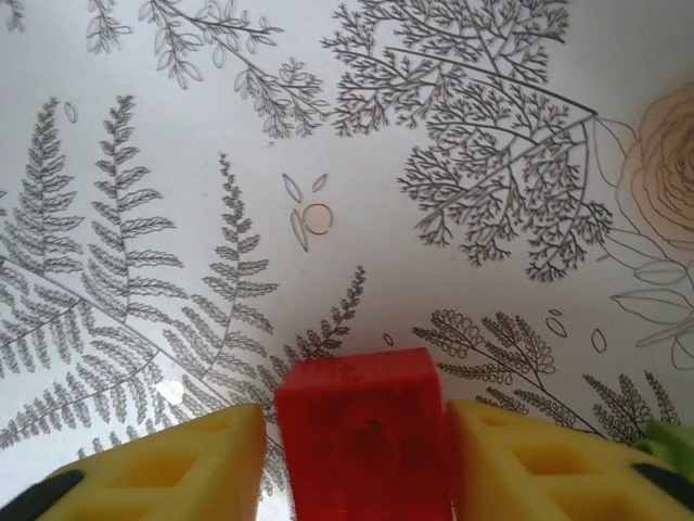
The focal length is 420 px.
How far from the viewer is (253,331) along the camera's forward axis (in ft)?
0.345

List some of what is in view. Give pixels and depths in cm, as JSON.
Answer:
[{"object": "red lego", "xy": [358, 434], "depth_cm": 7.8}]

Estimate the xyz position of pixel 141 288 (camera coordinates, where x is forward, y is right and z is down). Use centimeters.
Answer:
(10.7, -5.3, 0.7)

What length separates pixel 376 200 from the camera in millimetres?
100

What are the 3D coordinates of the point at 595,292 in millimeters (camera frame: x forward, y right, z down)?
(98, 57, 8)

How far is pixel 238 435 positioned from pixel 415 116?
0.078 meters

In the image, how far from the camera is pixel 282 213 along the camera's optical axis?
4.04 inches

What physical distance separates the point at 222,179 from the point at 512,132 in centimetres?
6.9

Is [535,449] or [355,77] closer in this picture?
[535,449]

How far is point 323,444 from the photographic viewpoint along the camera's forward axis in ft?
0.258

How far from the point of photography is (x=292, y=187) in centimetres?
10.2

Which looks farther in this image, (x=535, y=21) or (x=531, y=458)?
(x=535, y=21)

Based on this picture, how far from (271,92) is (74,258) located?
0.066 m

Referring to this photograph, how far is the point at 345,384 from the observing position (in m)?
0.079

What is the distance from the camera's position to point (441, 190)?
0.099m

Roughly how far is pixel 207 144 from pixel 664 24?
0.107 m

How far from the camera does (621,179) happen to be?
95mm
